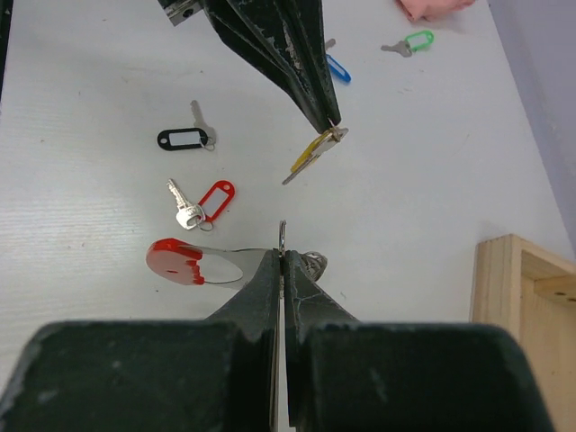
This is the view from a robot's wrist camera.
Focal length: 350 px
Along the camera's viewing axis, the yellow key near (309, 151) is 19.7 cm out.
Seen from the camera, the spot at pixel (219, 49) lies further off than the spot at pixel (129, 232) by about 9.1 cm.
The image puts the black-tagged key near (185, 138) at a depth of 34.7 cm.
